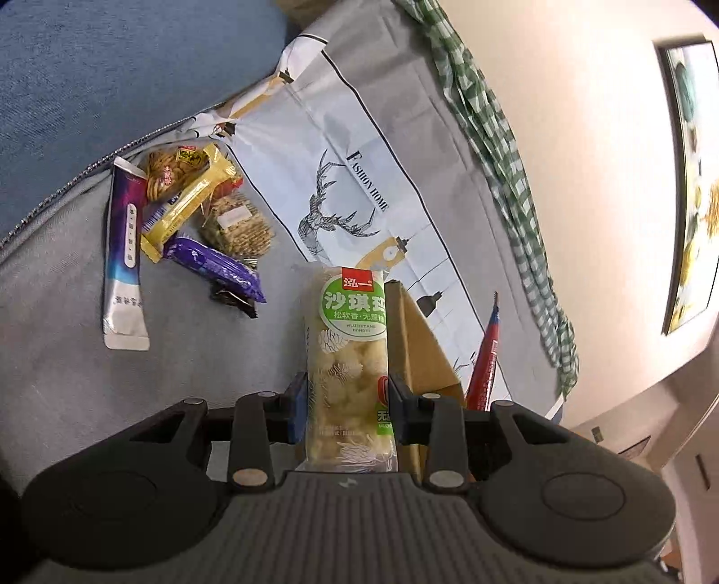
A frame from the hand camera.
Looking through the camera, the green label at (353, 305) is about 160 millimetres away.
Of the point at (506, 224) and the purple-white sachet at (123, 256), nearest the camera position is the purple-white sachet at (123, 256).
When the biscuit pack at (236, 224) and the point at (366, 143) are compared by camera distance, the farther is the point at (366, 143).
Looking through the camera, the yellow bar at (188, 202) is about 257 millimetres away.
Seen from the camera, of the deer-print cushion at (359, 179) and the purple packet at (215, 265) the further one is the deer-print cushion.
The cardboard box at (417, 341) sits 524 millimetres from the camera.
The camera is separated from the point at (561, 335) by 1029 millimetres.
